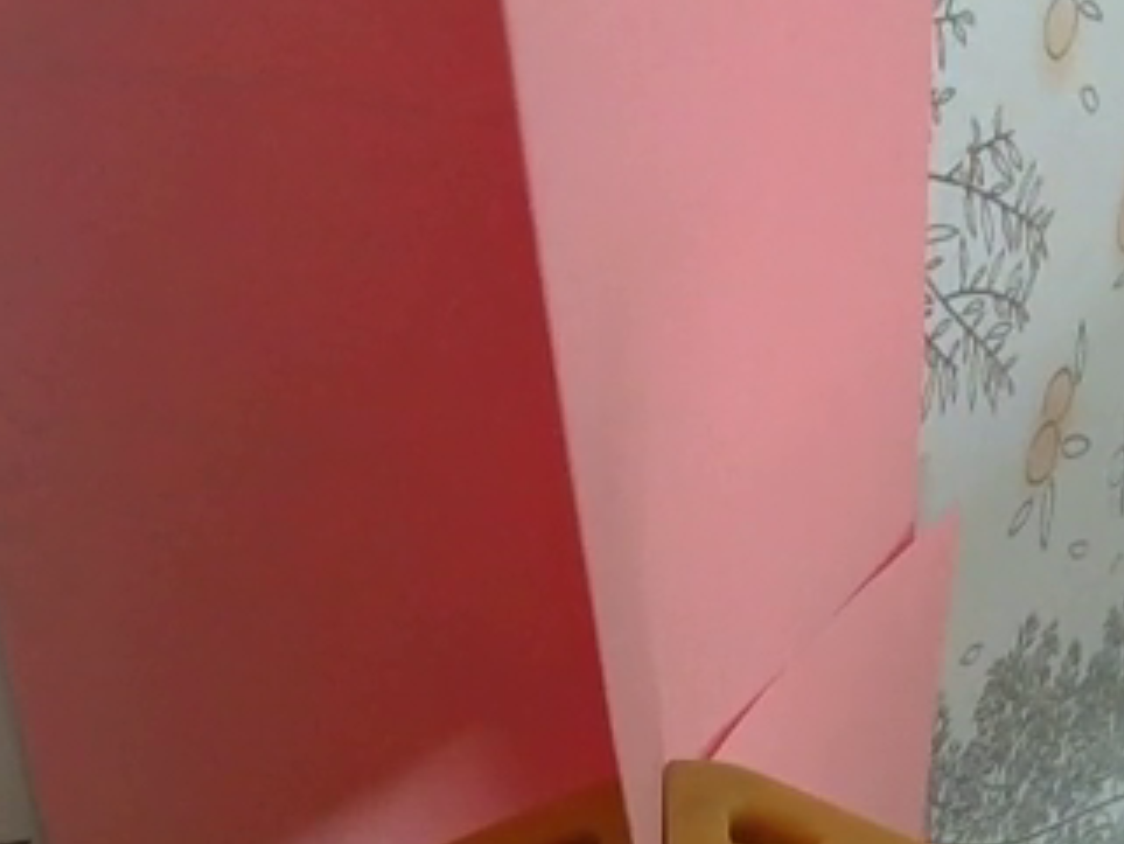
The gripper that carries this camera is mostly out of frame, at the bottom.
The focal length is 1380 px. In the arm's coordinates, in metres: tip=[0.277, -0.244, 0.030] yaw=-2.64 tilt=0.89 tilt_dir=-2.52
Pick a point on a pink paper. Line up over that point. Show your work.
Pink paper: at (842, 726)
Spot straight below the gripper: (500, 750)
Offset right in the image ≈ 0.056 m
Offset up in the image ≈ -0.033 m
Image right, in the arm's axes = (cos(yaw), sin(yaw)) = (cos(-2.64), sin(-2.64)) = (-0.877, -0.481)
Image up, in the arm's axes = (-sin(yaw), cos(yaw)) = (0.481, -0.877)
Move = offset right * image right + offset up * image up = 0.056 * (-0.877, -0.481) + (-0.033) * (0.481, -0.877) = (-0.065, 0.002) m
Target = tip + move = (0.277, -0.244) + (-0.065, 0.002) = (0.212, -0.242) m
Length of the move = sqrt((-0.065)^2 + 0.002^2) = 0.065 m
Lined up already (within 0.02 m)? 0.065 >= 0.02, so no
